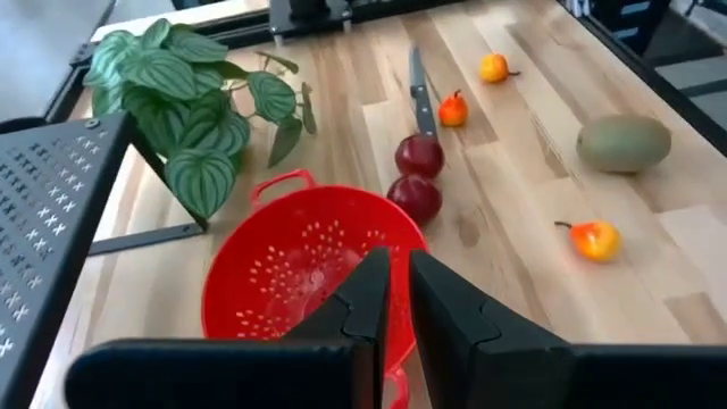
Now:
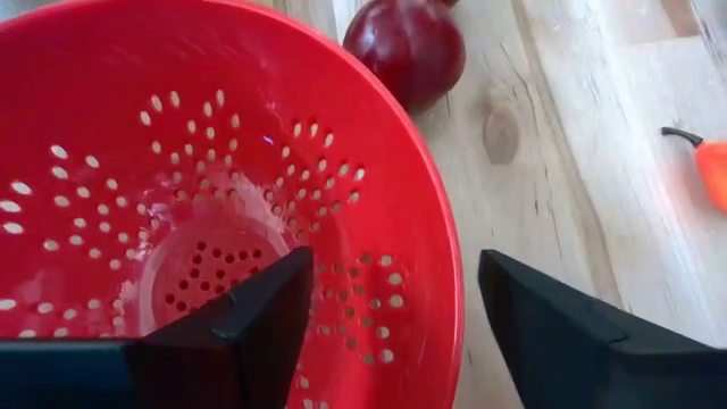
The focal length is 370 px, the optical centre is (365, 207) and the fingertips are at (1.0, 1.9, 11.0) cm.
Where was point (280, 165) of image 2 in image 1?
[361, 249]
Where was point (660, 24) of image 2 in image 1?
[548, 173]
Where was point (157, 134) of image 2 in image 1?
[308, 240]
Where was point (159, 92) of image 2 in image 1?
[311, 223]
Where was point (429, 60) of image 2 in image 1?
[424, 202]
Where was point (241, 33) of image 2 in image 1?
[347, 198]
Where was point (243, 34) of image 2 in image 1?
[348, 198]
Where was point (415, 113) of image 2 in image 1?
[422, 224]
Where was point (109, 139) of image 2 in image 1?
[289, 243]
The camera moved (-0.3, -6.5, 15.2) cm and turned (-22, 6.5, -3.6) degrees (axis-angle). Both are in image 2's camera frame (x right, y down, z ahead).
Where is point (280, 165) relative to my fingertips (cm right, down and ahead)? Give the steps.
Same point in image 1: (361, 249)
Lens distortion: small
Corrected for the turn = (361, 249) rotated by (22, -6.5, 3.6) degrees = (319, 102)
Shift in y = 102 - 165 = -63 px
Pixels from centre = 102 - 207 = -105 px
Depth = (focal length * move down - pixels from centre * move ahead) / shift = (370 * (-6.5) - (-105) * 15.2) / (-63) = (-2405 - (-1596)) / (-63) = -809 / (-63) = 12.8 cm
Right of the camera = (x - centre x) * depth / focal length = (280 - 365) * 12.8 / 370 = -2.9 cm
Down from the camera = (y - centre y) * depth / focal length = (165 - 207) * 12.8 / 370 = -1.5 cm
Offset = (right, down, depth) - fingertips = (-2.9, -1.5, 12.8) - (1.0, 1.9, 11.0) = (-3.9, -3.4, 1.8) cm
Between the fingers? no
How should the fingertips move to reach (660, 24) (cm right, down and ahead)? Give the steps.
Same point in image 1: (548, 173)
Lens distortion: small
Corrected for the turn = (548, 173) rotated by (22, -6.5, 3.6) degrees = (521, 34)
Shift in x = 521 - 660 = -139 px
Pixels from centre = 521 - 365 = 156 px
Depth = (focal length * move right - pixels from centre * move ahead) / shift = (370 * (-0.3) - 156 * 15.2) / (-139) = (-111 - 2371.2) / (-139) = -2482.2 / (-139) = 17.9 cm
Right of the camera: about 14.5 cm
Down from the camera: about -9.1 cm
Offset = (right, down, depth) - fingertips = (14.5, -9.1, 17.9) - (1.0, 1.9, 11.0) = (13.5, -11.0, 6.9) cm
Between the fingers? no
